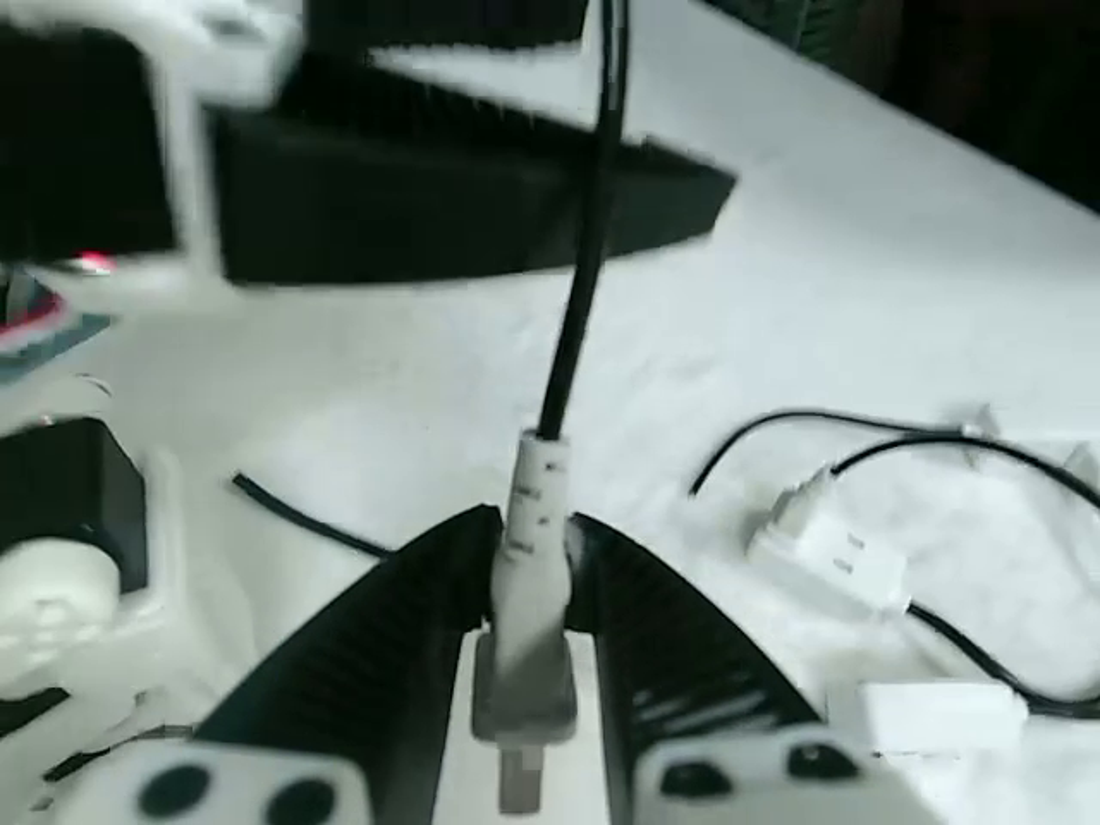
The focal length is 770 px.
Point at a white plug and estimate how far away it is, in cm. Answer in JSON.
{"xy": [808, 550], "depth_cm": 26.9}
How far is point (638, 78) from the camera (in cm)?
49.5
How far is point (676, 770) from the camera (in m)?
0.08
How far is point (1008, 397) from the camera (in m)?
0.34
